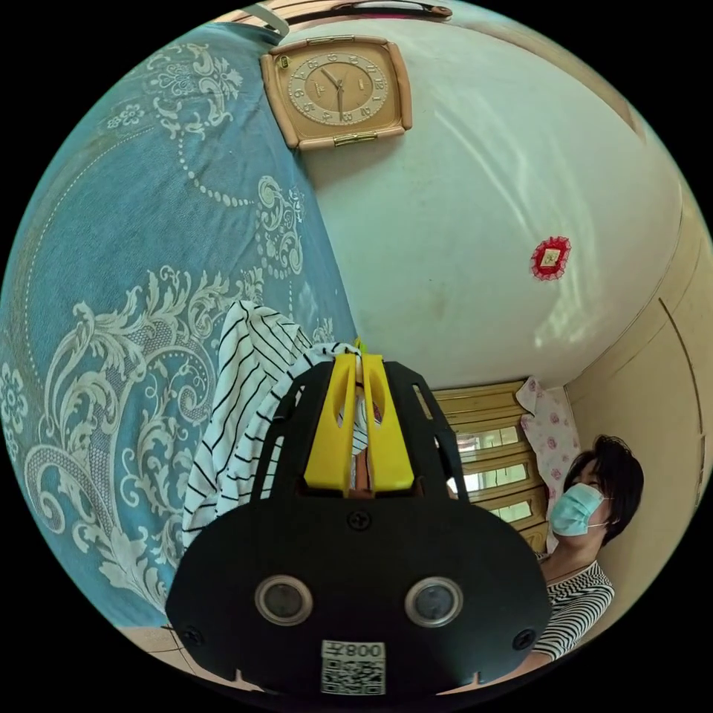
what depth is point column 183, row 345 at
28.0 cm.

How far away from the viewer does point column 307, row 207 sit?
82.2 cm.

I'd like to know the distance between point column 243, row 389 and point column 408, row 226.
126.5 cm.

